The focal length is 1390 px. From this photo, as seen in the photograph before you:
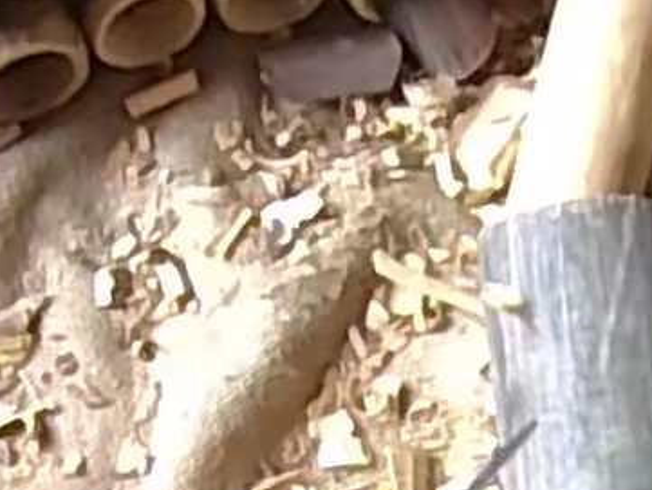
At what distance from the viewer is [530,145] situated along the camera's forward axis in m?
0.594

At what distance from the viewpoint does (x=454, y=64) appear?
643 millimetres

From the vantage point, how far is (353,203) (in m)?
0.599

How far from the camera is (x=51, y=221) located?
1.964ft

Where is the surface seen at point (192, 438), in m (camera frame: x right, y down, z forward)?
(-0.054, 0.077, 0.553)

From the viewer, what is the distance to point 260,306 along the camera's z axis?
571mm

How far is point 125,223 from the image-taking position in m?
0.603

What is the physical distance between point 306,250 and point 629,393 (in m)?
0.179

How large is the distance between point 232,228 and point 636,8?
0.189m

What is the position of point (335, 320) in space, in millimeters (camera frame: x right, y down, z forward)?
(4, 32, 582)

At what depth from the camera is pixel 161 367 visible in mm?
577

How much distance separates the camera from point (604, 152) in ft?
1.865

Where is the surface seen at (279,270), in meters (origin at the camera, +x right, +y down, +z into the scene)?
(-0.020, 0.011, 0.578)

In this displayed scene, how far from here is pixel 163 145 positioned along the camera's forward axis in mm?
619
